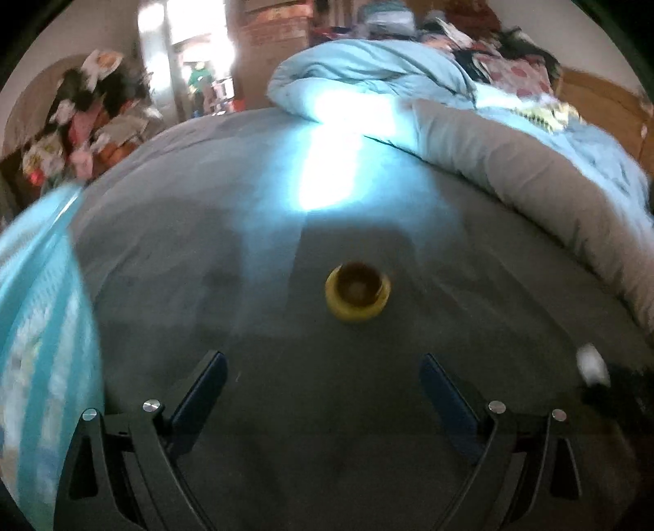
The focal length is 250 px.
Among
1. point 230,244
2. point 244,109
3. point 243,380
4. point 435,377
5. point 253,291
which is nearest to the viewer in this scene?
point 435,377

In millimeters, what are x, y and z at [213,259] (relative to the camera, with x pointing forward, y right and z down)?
(190, -88, -19)

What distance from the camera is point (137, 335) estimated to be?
13.6 centimetres

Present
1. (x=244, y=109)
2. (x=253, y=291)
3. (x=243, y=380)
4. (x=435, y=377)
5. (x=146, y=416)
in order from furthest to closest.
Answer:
(x=244, y=109) → (x=253, y=291) → (x=243, y=380) → (x=435, y=377) → (x=146, y=416)

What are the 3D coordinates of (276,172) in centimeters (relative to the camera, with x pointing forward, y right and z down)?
(30.9, -6.1, -14.7)

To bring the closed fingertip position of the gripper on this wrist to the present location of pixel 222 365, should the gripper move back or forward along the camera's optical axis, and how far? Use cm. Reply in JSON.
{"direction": "back", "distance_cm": 3.2}

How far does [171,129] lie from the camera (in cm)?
73.1

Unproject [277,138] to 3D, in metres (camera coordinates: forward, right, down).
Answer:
(0.435, -0.089, -0.284)

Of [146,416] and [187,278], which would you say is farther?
[187,278]

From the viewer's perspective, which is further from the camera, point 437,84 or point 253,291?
point 437,84

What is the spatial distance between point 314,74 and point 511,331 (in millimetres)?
769

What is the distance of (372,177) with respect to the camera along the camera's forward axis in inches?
11.62

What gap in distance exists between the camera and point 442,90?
0.548m

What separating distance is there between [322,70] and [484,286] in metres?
0.721

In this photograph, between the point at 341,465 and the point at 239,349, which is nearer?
the point at 341,465

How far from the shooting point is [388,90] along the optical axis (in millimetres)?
571

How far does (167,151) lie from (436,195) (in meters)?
0.615

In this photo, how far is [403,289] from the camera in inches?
6.55

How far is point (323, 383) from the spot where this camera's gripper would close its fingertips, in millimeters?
19

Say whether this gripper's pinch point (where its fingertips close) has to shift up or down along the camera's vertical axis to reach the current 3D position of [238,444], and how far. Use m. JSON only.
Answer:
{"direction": "down", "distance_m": 0.043}

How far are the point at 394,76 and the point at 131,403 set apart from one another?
88.7 cm

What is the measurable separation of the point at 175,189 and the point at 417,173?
1.133 ft

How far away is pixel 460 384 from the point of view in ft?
0.252

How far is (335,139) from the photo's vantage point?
0.418 meters

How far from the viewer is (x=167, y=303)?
157 mm

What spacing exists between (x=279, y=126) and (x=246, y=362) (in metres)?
0.582

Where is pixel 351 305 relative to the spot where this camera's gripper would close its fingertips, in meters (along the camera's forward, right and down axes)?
(0.015, 0.017, -0.021)
